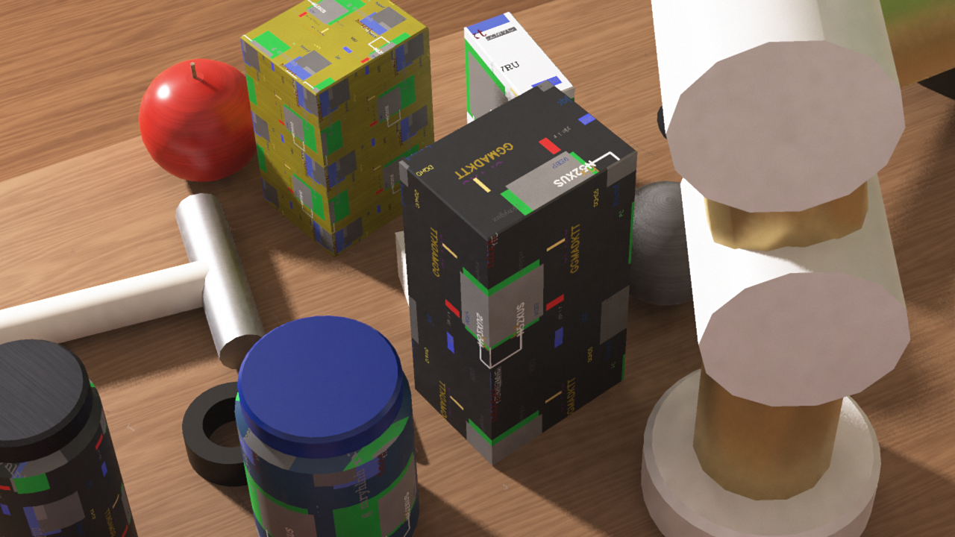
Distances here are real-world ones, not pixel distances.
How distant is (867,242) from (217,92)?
423mm

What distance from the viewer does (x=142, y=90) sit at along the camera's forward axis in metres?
2.286

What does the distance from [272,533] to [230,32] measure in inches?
61.38

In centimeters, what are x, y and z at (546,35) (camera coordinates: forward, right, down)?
(116.0, 4.3, -14.6)

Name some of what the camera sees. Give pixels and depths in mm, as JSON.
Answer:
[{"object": "box", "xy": [338, 112], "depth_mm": 964}]

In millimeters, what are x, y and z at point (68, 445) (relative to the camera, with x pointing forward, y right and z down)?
(780, -173, 75)

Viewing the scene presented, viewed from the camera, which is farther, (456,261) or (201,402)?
(201,402)

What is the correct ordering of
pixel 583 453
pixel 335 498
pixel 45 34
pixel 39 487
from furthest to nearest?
1. pixel 45 34
2. pixel 583 453
3. pixel 335 498
4. pixel 39 487

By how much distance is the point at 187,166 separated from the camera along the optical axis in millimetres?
1043

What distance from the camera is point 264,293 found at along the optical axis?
1.017 metres

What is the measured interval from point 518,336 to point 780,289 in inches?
6.68

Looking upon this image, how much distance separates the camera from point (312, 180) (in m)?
1.002

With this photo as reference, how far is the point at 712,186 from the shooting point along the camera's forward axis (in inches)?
27.57

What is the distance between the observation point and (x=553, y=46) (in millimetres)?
1153

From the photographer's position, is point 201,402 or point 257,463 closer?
point 257,463

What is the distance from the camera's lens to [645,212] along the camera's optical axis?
96.5 centimetres

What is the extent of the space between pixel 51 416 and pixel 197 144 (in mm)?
294

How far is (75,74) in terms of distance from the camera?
230.9 cm
